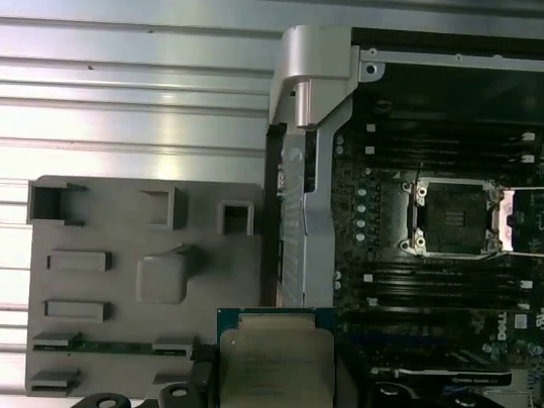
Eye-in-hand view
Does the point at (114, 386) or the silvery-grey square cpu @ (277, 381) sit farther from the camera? the point at (114, 386)
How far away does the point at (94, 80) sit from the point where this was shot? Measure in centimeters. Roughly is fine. about 38 centimeters
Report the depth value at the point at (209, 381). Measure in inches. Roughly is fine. about 5 inches
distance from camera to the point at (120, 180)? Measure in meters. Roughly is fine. about 0.37 meters
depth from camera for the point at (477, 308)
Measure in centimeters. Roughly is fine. about 38 centimeters
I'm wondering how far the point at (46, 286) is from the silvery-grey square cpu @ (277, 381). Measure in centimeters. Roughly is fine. about 31 centimeters
